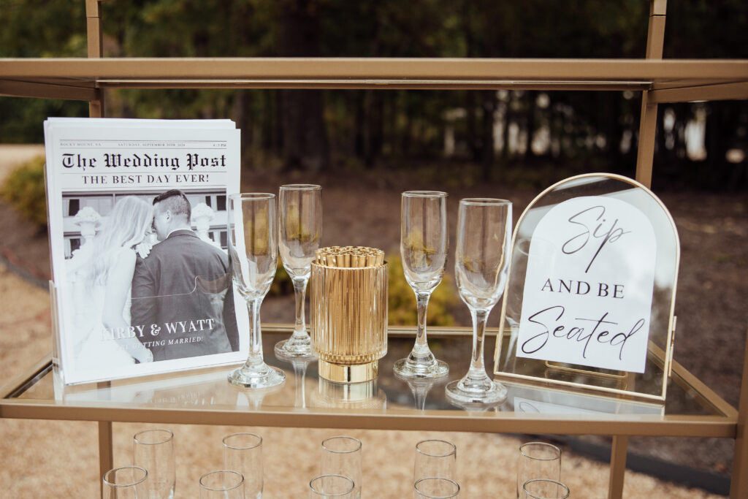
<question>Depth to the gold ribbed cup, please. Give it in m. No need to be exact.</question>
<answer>1.04</answer>
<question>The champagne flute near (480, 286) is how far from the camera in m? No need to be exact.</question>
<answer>1.00</answer>
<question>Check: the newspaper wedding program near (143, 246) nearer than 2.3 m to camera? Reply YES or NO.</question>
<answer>YES</answer>
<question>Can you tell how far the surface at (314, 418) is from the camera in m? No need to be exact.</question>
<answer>0.94</answer>
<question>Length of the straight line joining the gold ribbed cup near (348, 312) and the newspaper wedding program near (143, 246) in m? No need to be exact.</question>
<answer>0.23</answer>
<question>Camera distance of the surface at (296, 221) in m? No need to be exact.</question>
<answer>1.12</answer>
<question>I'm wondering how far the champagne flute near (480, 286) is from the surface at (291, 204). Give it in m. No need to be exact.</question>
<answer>0.24</answer>
